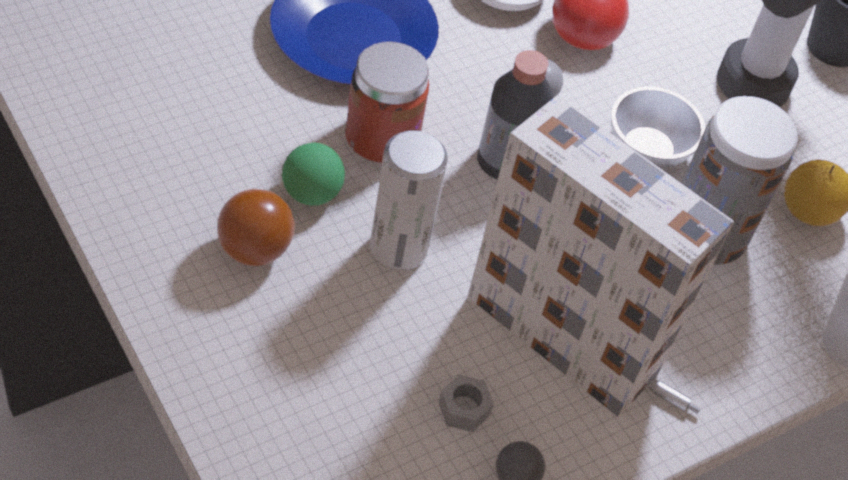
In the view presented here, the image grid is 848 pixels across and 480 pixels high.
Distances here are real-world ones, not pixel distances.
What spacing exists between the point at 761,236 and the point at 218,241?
1.662ft

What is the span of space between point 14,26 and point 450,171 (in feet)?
1.472

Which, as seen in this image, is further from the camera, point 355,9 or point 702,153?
point 355,9

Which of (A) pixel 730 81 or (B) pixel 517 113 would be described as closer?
(B) pixel 517 113

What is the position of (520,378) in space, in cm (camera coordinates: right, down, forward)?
(8.2, 11.8, 118.4)

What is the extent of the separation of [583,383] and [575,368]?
0.62 inches

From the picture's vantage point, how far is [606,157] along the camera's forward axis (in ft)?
3.450

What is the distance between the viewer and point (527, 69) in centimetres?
122.0

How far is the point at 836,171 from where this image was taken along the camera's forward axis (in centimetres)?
129.6

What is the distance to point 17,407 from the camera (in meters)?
2.137

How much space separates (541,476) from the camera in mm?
1100

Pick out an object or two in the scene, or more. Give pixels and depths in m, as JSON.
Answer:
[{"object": "jar", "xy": [742, 166], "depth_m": 1.177}]

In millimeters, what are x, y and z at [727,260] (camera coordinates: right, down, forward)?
(278, 19, 1276)

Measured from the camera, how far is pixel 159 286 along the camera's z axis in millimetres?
1194

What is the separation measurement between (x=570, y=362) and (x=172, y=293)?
344mm

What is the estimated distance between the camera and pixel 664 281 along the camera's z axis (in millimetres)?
1029

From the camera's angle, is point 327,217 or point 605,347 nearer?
point 605,347

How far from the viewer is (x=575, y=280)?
110.4 cm
